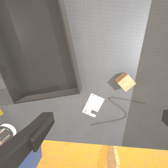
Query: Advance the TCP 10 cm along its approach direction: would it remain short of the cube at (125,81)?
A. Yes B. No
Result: A.
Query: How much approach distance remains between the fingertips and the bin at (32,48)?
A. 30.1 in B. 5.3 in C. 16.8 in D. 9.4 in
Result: D.
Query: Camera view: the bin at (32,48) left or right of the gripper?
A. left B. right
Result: A.
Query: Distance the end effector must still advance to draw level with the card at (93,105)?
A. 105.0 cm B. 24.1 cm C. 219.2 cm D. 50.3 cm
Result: B.
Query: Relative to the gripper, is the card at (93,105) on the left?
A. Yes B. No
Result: A.
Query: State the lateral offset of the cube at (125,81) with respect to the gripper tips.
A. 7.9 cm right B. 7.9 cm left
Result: A.
